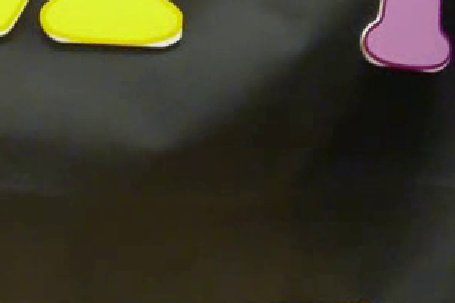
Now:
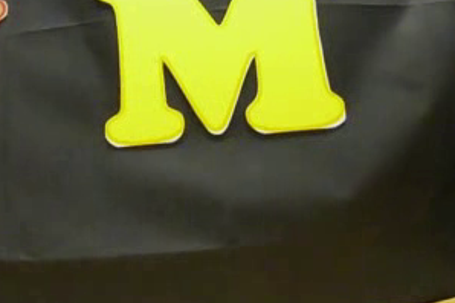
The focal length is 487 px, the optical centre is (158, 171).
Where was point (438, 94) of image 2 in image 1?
[325, 30]
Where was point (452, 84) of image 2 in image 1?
[348, 23]
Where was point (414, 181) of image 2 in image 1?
[267, 139]
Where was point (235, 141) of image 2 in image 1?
[22, 49]
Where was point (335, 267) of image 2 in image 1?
[132, 240]
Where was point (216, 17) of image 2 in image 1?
out of view
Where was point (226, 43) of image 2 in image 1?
out of view
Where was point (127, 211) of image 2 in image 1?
out of view
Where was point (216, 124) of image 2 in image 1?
out of view
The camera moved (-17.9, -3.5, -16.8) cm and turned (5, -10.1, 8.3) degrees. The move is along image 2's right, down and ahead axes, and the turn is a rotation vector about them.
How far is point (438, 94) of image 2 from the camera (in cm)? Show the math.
Match in image 1: (325, 30)
Lens distortion: too large to triangulate
Depth: about 64.5 cm
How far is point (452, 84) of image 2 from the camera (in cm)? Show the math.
Match in image 1: (348, 23)
Lens distortion: too large to triangulate
Depth: about 64.3 cm
